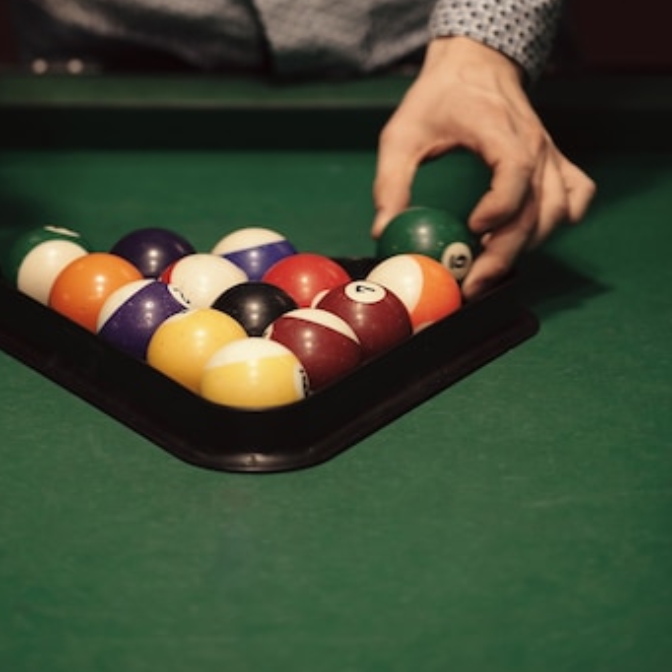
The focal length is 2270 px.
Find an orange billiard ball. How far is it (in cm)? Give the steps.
Pixel: (420, 286)
Edge pixels: (379, 263), (456, 310)
Size in the image = sqrt((456 - 379)^2 + (310 - 263)^2) = 90 px
Physical size ≈ 5.3 cm
Distance = focal length * physical size / size in the image = 2270 * 5.3 / 90 = 133.7 cm
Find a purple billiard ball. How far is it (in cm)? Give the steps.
Pixel: (138, 314)
Edge pixels: (101, 337), (176, 288)
Size in the image = sqrt((176 - 101)^2 + (337 - 288)^2) = 90 px
Physical size ≈ 5.1 cm
Distance = focal length * physical size / size in the image = 2270 * 5.1 / 90 = 128.6 cm
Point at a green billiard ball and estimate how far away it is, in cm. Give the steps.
Pixel: (430, 239)
Edge pixels: (385, 227), (475, 249)
Size in the image = sqrt((475 - 385)^2 + (249 - 227)^2) = 93 px
Physical size ≈ 5.7 cm
Distance = focal length * physical size / size in the image = 2270 * 5.7 / 93 = 139.1 cm
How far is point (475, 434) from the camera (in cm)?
123.3
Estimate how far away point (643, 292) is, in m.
1.418
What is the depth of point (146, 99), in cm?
169.1
